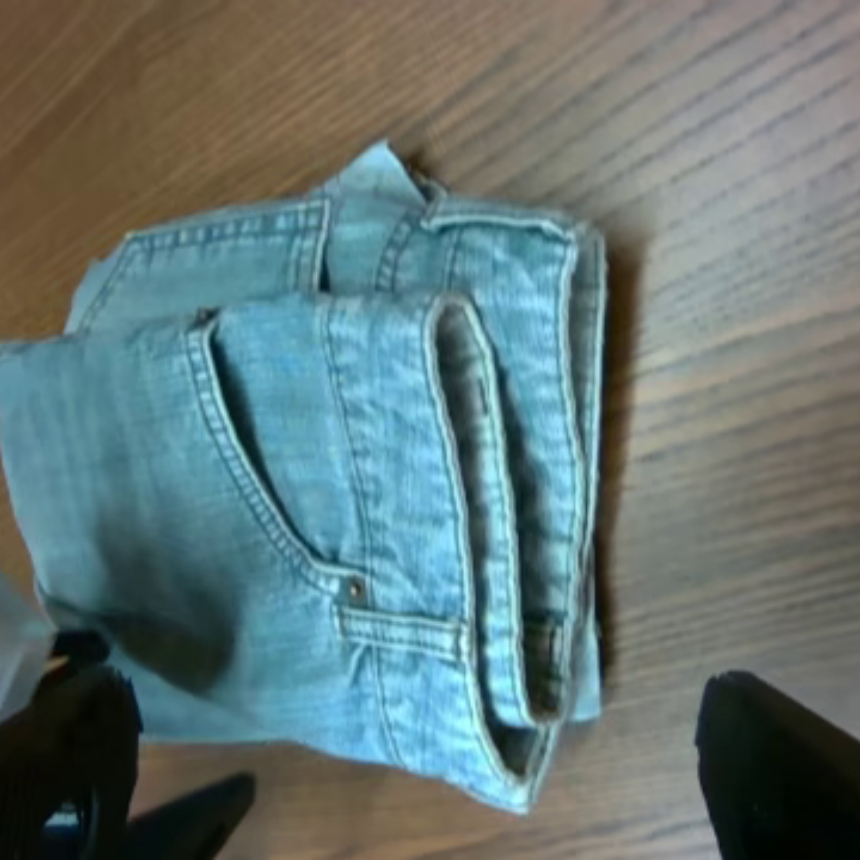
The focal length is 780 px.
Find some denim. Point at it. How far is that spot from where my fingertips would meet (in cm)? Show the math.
Where the fingertips would meet: pixel (414, 711), depth ≈ 9.5 cm
Denim: pixel (297, 419), depth ≈ 25.4 cm
Ahead = object depth − fingertip depth = 25.4 − 9.5 = 15.9 cm
Right of the fingertips ≈ -3.9 cm
Down from the fingertips ≈ -3.7 cm
Straight-line distance = √(ahead² + right² + down²) = √(15.9² + (-3.9)² + (-3.7)²) = 16.8 cm
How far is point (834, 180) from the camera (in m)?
0.232
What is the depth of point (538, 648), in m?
0.257
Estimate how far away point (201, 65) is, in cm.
32.7
